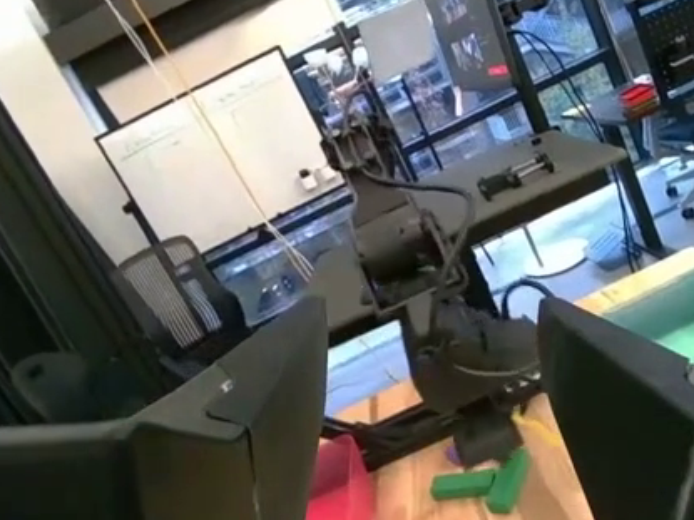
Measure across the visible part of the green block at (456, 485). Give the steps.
Real span ≈ 7.4 cm
Opposite edges: (431, 489), (494, 481)
Span in pixels = √((494 − 431)² + (489 − 481)²) = 64 px
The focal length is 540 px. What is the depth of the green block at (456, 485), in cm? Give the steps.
Distance from the camera = focal length × real span / span in pixels = 540 × 7.4 / 64 = 62.4 cm
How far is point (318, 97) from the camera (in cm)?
342.9
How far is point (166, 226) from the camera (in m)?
3.346
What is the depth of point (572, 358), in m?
0.091
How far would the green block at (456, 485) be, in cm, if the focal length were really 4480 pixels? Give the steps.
Distance from the camera = focal length × real span / span in pixels = 4480 × 7.4 / 64 = 518.0 cm
